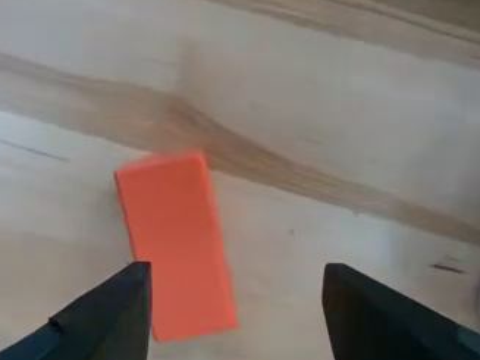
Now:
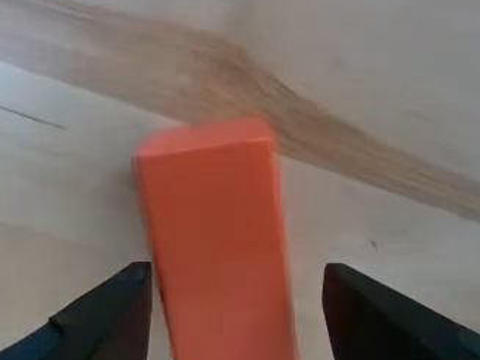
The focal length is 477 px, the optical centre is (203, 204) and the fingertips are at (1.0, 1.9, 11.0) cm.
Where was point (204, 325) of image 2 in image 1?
[168, 290]
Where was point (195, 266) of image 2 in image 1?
[160, 247]
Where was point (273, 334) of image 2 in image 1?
[216, 293]
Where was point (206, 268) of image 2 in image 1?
[167, 248]
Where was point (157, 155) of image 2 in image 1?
[131, 171]
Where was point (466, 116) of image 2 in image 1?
[347, 140]
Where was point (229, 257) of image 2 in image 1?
[182, 239]
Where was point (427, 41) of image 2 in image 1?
[314, 91]
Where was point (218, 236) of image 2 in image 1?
[174, 225]
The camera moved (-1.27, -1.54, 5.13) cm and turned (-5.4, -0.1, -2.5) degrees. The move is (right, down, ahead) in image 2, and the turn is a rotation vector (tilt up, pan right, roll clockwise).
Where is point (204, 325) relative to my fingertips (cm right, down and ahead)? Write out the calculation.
Match in image 1: (168, 290)
Lens distortion: small
With the camera's turn undone = (168, 290) rotated by (5.4, 0.1, 2.5) degrees = (167, 243)
Disparity in y = 243 − 325 = -82 px
Pixels from centre = 243 − 204 = 39 px
Depth = (focal length × move down − pixels from centre × move ahead) / disparity = (477 × (-1.54) − 39 × 5.13) / (-82) = (-734.58 − 200.07) / (-82) = -934.65 / (-82) = 11.4 cm
Right of the camera = (x − centre x) × depth / focal length = (204 − 203) × 11.4 / 477 = 0.0 cm
Down from the camera = (y − centre y) × depth / focal length = (325 − 204) × 11.4 / 477 = 2.9 cm
From the fingertips = (right, down, depth) − fingertips = (0.0, 2.9, 11.4) − (1.0, 1.9, 11.0) = (-1.0, 1.0, 0.4) cm
If I closed now, would that point be between the fingertips? maybe
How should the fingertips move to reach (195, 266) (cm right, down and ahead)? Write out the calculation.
Match in image 1: (160, 247)
Lens distortion: small
With the camera's turn undone = (160, 247) rotated by (5.4, 0.1, 2.5) degrees = (160, 200)
Disparity in y = 200 − 266 = -66 px
Pixels from centre = 200 − 204 = -4 px
Depth = (focal length × move down − pixels from centre × move ahead) / disparity = (477 × (-1.54) − (-4) × 5.13) / (-66) = (-734.58 − (-20.52)) / (-66) = -714.06 / (-66) = 10.8 cm
Right of the camera = (x − centre x) × depth / focal length = (195 − 203) × 10.8 / 477 = -0.2 cm
Down from the camera = (y − centre y) × depth / focal length = (266 − 204) × 10.8 / 477 = 1.4 cm
From the fingertips = (right, down, depth) − fingertips = (-0.2, 1.4, 10.8) − (1.0, 1.9, 11.0) = (-1.2, -0.5, -0.2) cm
If I closed now, would that point be between the fingertips? yes
